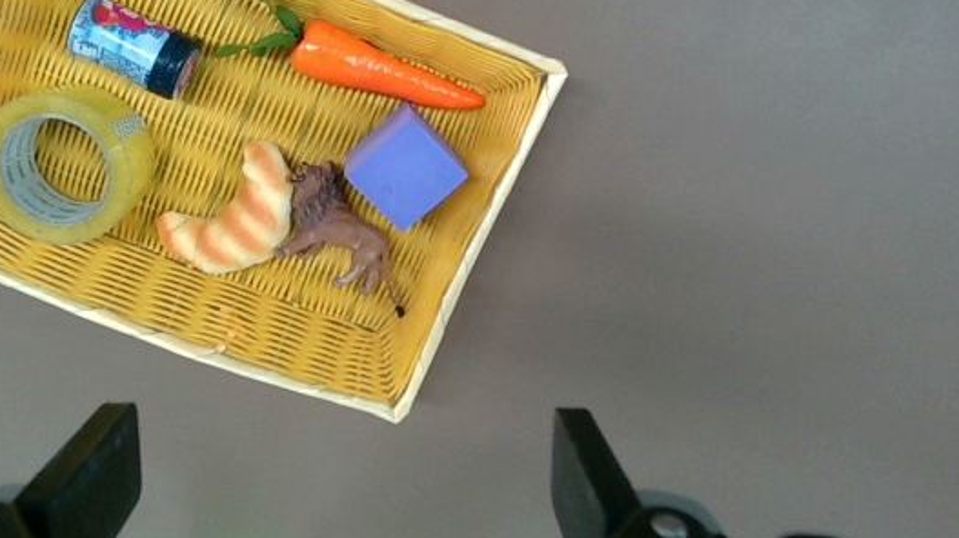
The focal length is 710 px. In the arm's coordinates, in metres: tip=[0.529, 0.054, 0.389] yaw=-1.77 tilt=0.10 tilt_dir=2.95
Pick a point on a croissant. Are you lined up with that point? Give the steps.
Croissant: at (235, 239)
Spot straight below the gripper: (377, 150)
Error right in the picture ≈ -0.108 m
Error up in the picture ≈ -0.072 m
Picture right, in the arm's axes = (cos(yaw), sin(yaw)) = (cos(-1.77), sin(-1.77)) = (-0.198, -0.980)
Picture up, in the arm's axes = (-sin(yaw), cos(yaw)) = (0.980, -0.198)
Move = error right * picture right + error up * picture up = -0.108 * (-0.198, -0.980) + (-0.072) * (0.980, -0.198) = (-0.049, 0.120) m
New position = tip + move = (0.529, 0.054) + (-0.049, 0.120) = (0.480, 0.174) m
Distance to move = sqrt((-0.049)^2 + 0.120^2) = 0.130 m
Lined up (within 0.02 m)? 0.130 >= 0.02, so no
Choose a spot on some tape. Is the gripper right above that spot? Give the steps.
Tape: at (13, 184)
Spot straight below the gripper: (377, 150)
Error right in the picture ≈ -0.266 m
Error up in the picture ≈ -0.026 m
Picture right, in the arm's axes = (cos(yaw), sin(yaw)) = (cos(-1.77), sin(-1.77)) = (-0.198, -0.980)
Picture up, in the arm's axes = (-sin(yaw), cos(yaw)) = (0.980, -0.198)
Move = error right * picture right + error up * picture up = -0.266 * (-0.198, -0.980) + (-0.026) * (0.980, -0.198) = (0.027, 0.266) m
New position = tip + move = (0.529, 0.054) + (0.027, 0.266) = (0.556, 0.320) m
Distance to move = sqrt(0.027^2 + 0.266^2) = 0.267 m
Lined up (within 0.02 m)? 0.267 >= 0.02, so no
